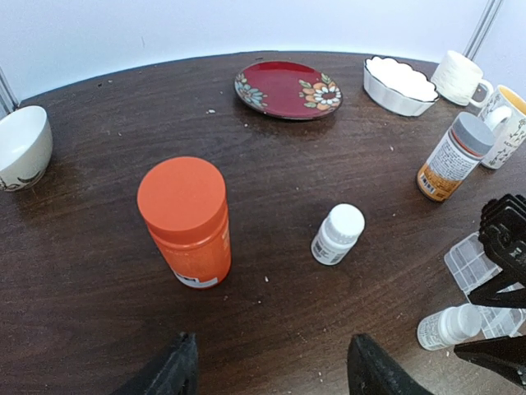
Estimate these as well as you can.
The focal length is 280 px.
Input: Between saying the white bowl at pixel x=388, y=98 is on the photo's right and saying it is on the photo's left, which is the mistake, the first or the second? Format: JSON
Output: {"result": "the second"}
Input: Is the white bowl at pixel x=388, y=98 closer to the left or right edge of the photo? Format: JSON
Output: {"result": "right"}
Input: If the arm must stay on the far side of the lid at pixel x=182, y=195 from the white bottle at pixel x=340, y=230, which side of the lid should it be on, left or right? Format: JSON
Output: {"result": "left"}
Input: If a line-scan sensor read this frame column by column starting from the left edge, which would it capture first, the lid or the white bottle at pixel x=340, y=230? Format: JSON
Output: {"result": "the lid"}
